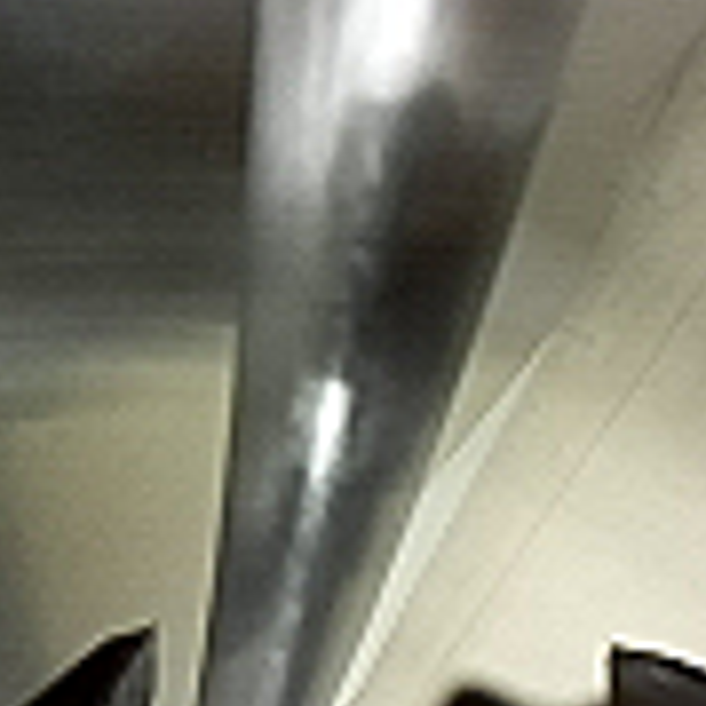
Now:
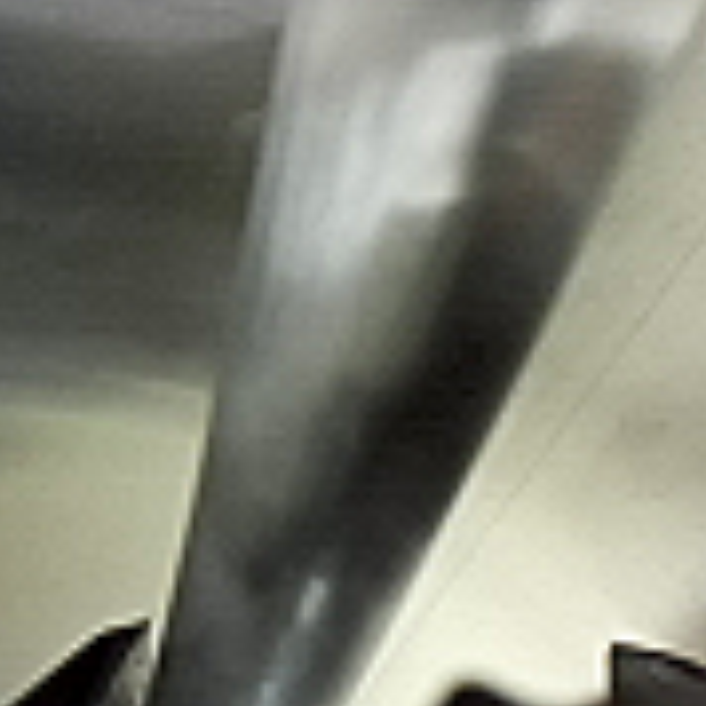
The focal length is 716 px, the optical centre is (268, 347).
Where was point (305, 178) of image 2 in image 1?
moved
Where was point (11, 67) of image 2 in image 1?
out of view
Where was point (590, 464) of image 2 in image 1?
[697, 376]
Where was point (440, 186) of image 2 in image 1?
moved
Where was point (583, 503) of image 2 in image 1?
[690, 419]
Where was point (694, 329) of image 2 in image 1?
out of view
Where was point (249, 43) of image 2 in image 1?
out of view
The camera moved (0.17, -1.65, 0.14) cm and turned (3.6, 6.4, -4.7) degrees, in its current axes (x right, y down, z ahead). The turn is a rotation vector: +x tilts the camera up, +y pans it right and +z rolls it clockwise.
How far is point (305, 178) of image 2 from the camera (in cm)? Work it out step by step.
Match in image 1: it moved, so can't triangulate
Depth by eye ≈ 8.9 cm
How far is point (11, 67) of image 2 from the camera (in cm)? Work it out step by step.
Match in image 1: out of view, so can't triangulate
Depth by eye ≈ 15.5 cm
